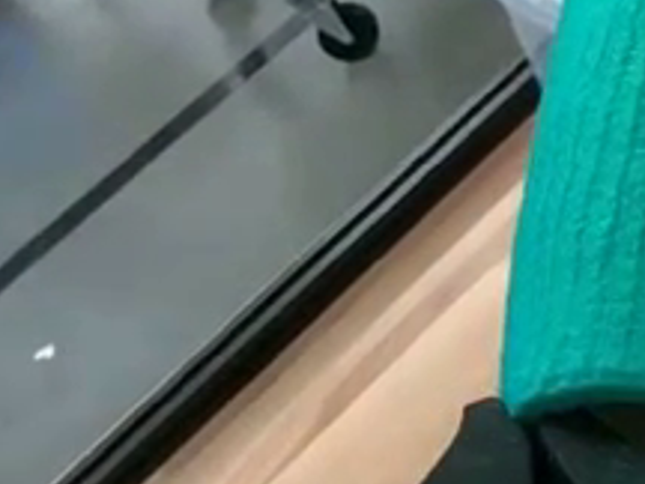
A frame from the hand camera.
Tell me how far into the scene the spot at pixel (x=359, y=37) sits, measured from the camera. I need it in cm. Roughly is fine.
I'd say 206 cm.
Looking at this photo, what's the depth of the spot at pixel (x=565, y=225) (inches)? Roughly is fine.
Close to 4 in.
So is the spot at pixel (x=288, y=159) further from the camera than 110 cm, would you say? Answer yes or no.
Yes
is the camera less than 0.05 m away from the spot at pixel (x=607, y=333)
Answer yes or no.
No
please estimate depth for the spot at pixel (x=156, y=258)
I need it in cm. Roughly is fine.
I'd estimate 192 cm.
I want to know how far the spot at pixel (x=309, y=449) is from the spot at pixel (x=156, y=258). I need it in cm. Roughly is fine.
It comes to 151 cm.
